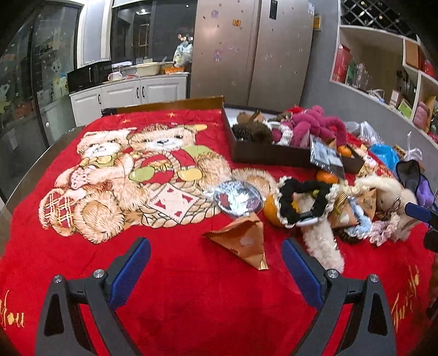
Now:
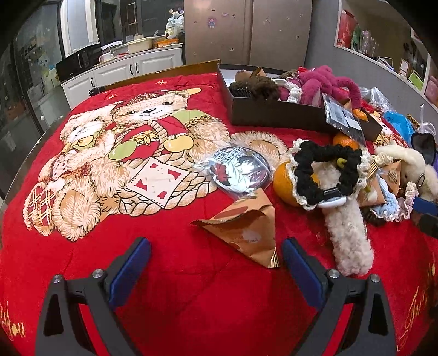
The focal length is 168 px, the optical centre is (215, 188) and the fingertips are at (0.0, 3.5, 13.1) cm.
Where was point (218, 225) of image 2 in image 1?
[221, 234]
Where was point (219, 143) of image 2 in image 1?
[222, 176]
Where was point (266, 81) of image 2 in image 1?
[263, 128]
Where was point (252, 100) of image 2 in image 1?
[250, 142]
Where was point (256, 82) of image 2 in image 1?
[255, 128]
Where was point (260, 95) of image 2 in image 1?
[257, 138]
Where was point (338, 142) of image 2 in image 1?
[320, 177]
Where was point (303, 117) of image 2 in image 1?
[291, 156]
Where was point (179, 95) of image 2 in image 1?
[188, 130]
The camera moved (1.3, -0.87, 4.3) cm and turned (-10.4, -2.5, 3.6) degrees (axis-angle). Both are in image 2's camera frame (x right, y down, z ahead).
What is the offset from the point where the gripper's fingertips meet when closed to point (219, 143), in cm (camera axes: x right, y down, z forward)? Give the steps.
Same point in image 1: (222, 176)
Lens distortion: small
Corrected for the turn = (222, 176) rotated by (10.4, 2.5, -3.6) degrees = (228, 144)
Disparity in x = 228 − 219 = 9 px, too small to triangulate
Depth ≈ 17.6 cm
Right of the camera ≈ 0.4 cm
Down from the camera ≈ -4.9 cm
Offset = (right, down, depth) − fingertips = (0.4, -4.9, 17.6) − (0.0, 3.5, 13.1) = (0.4, -8.4, 4.5) cm
Between the fingers? no
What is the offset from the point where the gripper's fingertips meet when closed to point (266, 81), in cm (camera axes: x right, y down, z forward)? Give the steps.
Same point in image 1: (263, 128)
Lens distortion: too large to triangulate
Depth ≈ 14.5 cm
Right of the camera ≈ 5.4 cm
Down from the camera ≈ -11.3 cm
Offset = (right, down, depth) − fingertips = (5.4, -11.3, 14.5) − (0.0, 3.5, 13.1) = (5.4, -14.8, 1.4) cm
Between the fingers? no
